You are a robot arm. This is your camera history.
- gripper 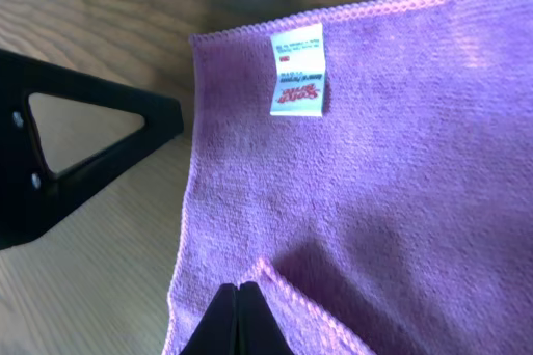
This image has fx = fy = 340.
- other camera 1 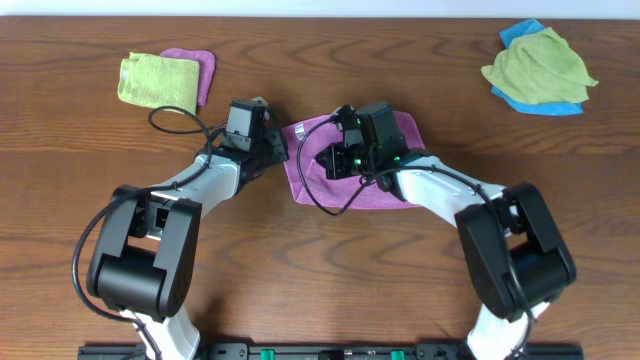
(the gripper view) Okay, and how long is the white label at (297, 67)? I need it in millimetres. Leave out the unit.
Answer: 35
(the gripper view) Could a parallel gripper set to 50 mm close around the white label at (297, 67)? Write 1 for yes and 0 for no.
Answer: 1
